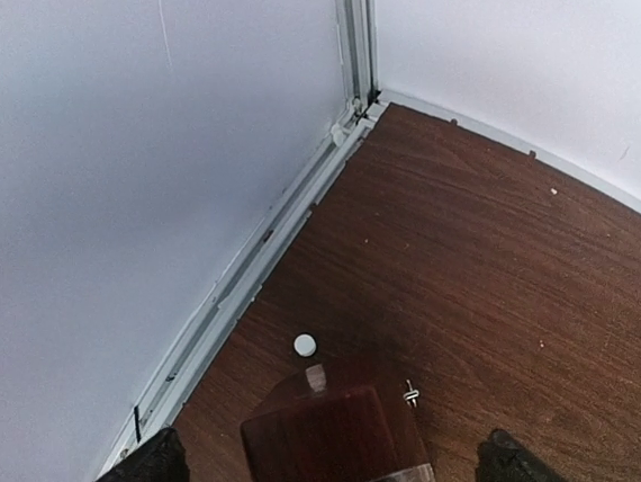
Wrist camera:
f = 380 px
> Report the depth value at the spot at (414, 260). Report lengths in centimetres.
31.6 cm
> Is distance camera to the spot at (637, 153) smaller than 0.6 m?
Yes
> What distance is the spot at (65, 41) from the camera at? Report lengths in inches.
5.8 in
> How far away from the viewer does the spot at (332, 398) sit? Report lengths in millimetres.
89 mm
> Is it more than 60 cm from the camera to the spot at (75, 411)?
No
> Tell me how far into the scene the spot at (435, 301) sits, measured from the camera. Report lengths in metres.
0.297 m
